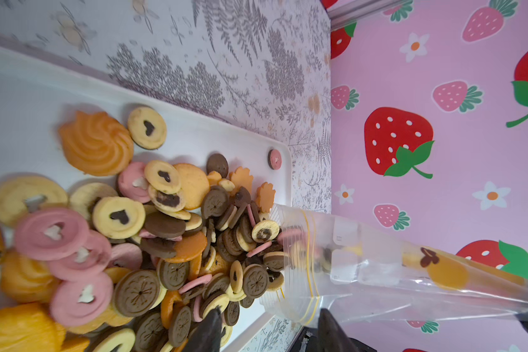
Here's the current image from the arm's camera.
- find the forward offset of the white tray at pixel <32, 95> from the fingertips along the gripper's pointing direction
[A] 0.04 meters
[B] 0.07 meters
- B
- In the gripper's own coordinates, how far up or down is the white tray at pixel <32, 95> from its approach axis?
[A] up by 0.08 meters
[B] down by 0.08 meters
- A
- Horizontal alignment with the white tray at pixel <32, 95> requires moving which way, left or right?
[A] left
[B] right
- A
